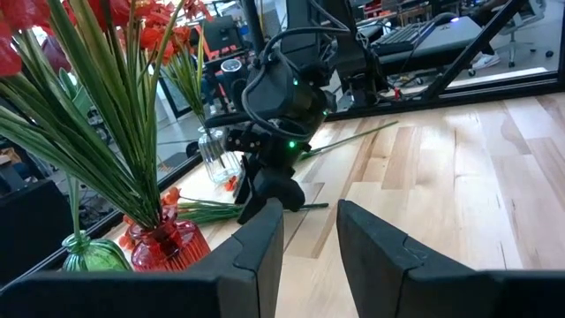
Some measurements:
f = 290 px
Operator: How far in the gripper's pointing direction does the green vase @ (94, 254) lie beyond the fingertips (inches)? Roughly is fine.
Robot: Something like 7 in.
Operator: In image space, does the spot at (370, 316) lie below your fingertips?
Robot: Yes.
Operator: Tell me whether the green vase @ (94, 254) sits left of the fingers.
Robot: Yes
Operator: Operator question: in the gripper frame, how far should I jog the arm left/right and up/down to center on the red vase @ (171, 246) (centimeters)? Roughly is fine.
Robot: To center the red vase @ (171, 246) on the tool axis, the gripper moves 9 cm to the left and 7 cm down.
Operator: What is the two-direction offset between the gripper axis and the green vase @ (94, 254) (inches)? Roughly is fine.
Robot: Move the gripper 9 in to the left and 7 in down.
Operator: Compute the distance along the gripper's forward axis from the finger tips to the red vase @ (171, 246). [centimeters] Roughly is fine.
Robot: 7 cm more.
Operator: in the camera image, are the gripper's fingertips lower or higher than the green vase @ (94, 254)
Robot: In the camera image, the gripper's fingertips appear higher than the green vase @ (94, 254).
